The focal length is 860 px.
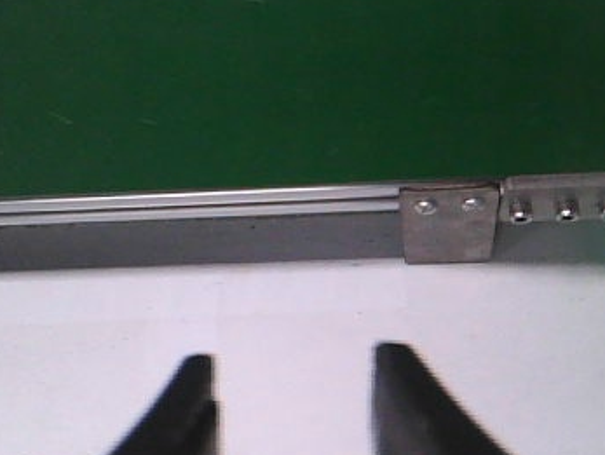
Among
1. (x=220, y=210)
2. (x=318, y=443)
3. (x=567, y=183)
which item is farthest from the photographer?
(x=318, y=443)

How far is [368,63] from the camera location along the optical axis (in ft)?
0.994

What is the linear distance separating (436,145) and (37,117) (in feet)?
0.472

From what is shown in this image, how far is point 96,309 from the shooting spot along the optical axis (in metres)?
0.355

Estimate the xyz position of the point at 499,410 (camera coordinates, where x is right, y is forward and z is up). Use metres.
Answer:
(0.072, 0.321, -0.067)

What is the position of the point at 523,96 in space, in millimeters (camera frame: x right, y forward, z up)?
(75, 290, 44)

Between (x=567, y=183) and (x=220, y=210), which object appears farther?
(x=220, y=210)

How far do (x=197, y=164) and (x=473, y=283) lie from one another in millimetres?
121

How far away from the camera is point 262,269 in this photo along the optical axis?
0.353 m

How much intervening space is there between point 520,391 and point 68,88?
20.1cm

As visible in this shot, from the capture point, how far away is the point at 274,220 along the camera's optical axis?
30.4cm

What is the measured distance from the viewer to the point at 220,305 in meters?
0.350

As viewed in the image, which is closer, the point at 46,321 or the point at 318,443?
the point at 318,443

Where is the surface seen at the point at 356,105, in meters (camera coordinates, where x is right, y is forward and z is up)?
(0.019, 0.297, 0.043)

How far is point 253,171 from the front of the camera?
11.55 inches

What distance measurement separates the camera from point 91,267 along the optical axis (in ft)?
1.181

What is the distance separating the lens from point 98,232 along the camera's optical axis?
316 millimetres

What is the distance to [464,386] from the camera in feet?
1.071

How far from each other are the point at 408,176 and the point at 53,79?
137 mm

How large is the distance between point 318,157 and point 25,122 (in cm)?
10.9

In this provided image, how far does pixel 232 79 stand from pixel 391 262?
0.100m

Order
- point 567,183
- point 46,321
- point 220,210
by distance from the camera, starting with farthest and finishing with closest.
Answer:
1. point 46,321
2. point 220,210
3. point 567,183
